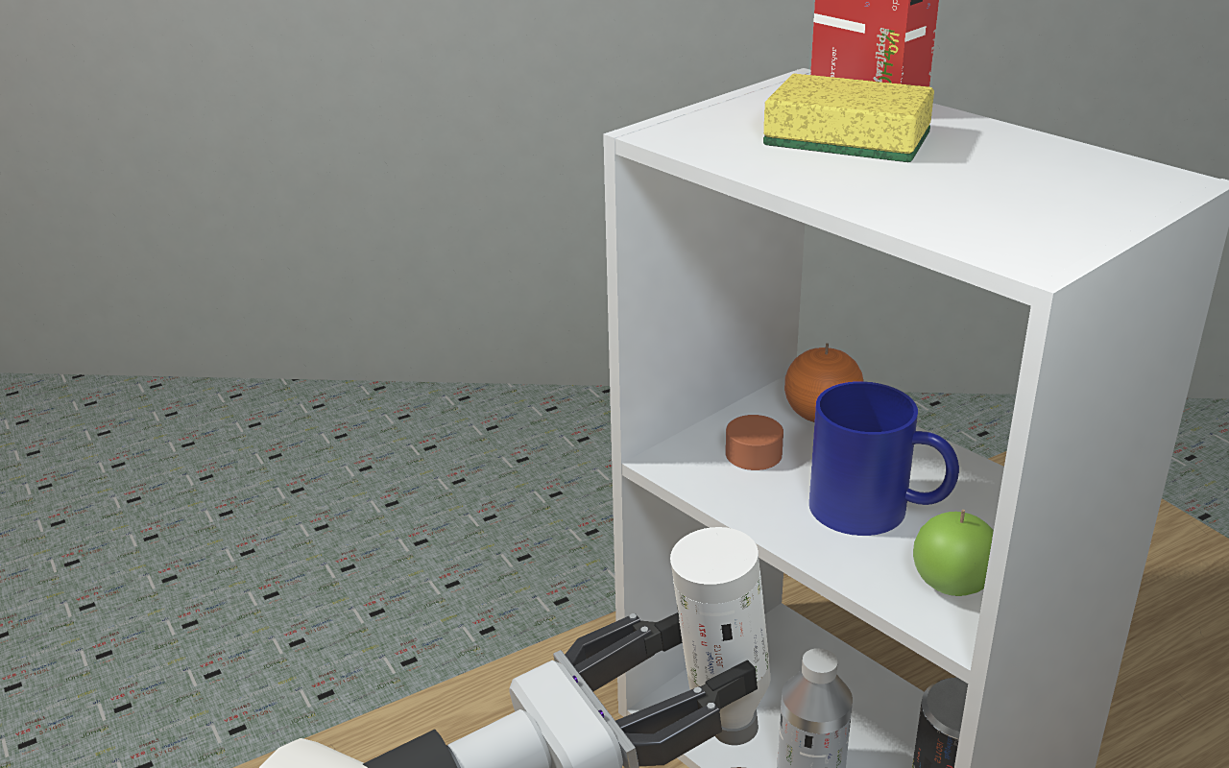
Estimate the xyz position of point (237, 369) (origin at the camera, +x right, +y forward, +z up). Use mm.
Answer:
(-1043, 3495, 41)

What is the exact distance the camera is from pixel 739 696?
2.487ft

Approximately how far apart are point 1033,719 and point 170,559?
7.508 ft

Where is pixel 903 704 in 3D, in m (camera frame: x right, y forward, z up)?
(0.281, 1.225, -0.311)

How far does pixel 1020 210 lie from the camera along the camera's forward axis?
0.80 meters

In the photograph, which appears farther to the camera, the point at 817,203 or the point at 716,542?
the point at 817,203

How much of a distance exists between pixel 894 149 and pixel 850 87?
0.07m

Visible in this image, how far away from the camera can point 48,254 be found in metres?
3.35

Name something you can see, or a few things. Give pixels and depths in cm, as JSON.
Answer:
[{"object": "sponge", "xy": [849, 117], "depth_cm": 87.6}, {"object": "bottle", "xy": [722, 618], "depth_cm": 74.1}]

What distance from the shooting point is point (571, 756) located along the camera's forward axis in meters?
0.71

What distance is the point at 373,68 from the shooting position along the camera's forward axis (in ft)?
9.93

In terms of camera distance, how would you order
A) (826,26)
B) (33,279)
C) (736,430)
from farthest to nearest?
(33,279) > (736,430) > (826,26)

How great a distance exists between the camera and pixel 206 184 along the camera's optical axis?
321.6 cm

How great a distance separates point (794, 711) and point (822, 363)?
11.87 inches

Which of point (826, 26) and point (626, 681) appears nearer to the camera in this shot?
point (826, 26)

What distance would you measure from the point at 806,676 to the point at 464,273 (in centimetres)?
234.0

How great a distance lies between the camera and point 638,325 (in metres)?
1.03

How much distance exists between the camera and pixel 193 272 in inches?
131.84
